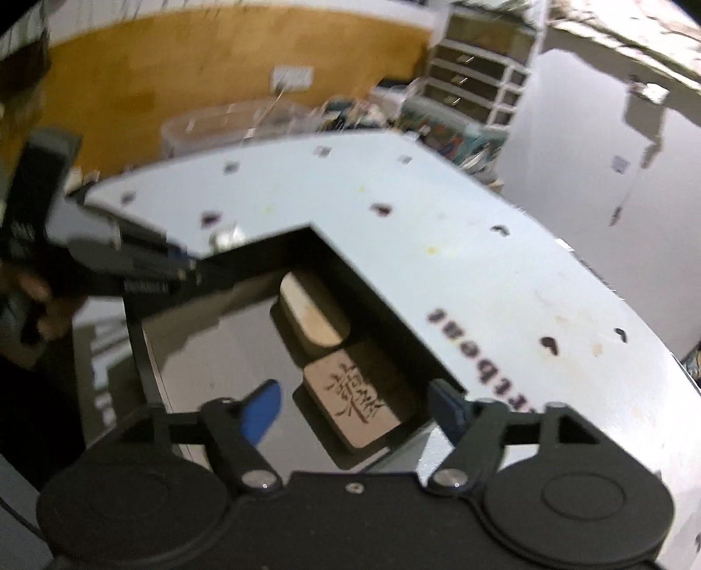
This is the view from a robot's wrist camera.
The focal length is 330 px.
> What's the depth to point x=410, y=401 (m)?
0.23 m
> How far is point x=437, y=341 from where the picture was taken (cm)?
31 cm
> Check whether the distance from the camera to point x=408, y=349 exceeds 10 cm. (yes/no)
yes
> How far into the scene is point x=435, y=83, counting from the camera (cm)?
105 cm
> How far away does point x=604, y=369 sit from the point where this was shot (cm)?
32 cm
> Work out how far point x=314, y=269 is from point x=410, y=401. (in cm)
15 cm
